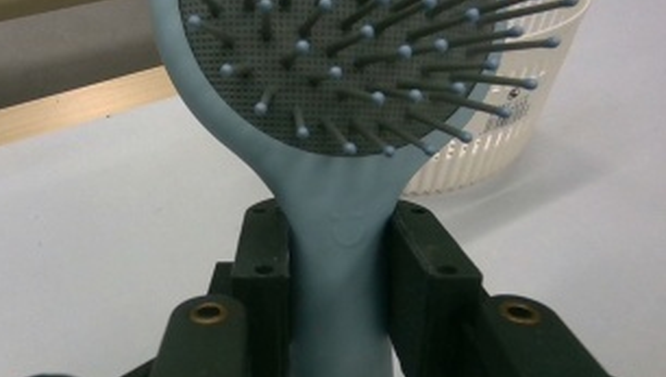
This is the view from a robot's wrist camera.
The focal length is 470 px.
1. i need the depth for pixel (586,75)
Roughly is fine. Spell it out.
forty-two centimetres
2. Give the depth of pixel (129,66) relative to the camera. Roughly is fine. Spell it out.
one hundred seventy-seven centimetres
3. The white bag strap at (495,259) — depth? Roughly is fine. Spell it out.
not in the image
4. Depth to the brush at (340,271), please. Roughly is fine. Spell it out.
nine centimetres
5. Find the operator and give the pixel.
operator not visible
